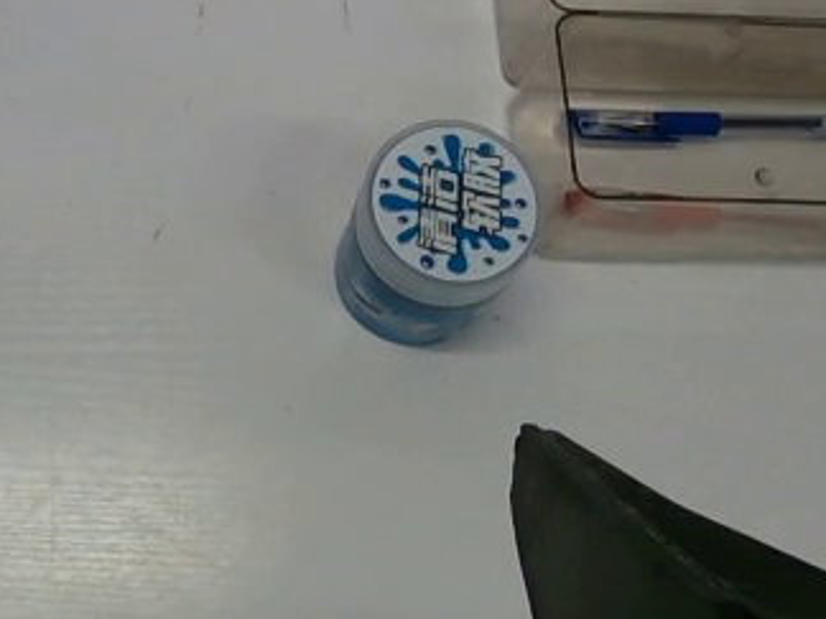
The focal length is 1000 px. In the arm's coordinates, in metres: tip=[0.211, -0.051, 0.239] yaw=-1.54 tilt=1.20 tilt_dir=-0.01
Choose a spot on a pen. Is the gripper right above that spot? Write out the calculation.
Pen: pixel (595, 123)
Spot straight below the gripper: (194, 571)
Error right in the picture ~ 0.165 m
Error up in the picture ~ 0.191 m
Picture right, in the arm's axes = (cos(yaw), sin(yaw)) = (cos(-1.54), sin(-1.54)) = (0.031, -1.000)
Picture up, in the arm's axes = (-sin(yaw), cos(yaw)) = (1.000, 0.031)
Move = error right * picture right + error up * picture up = 0.165 * (0.031, -1.000) + 0.191 * (1.000, 0.031) = (0.196, -0.159) m
Goal = tip + move = (0.211, -0.051) + (0.196, -0.159) = (0.407, -0.210) m
Distance to move = sqrt(0.196**2 + (-0.159)**2) = 0.252 m
Lined up (within 0.02 m)? 0.252 >= 0.02, so no
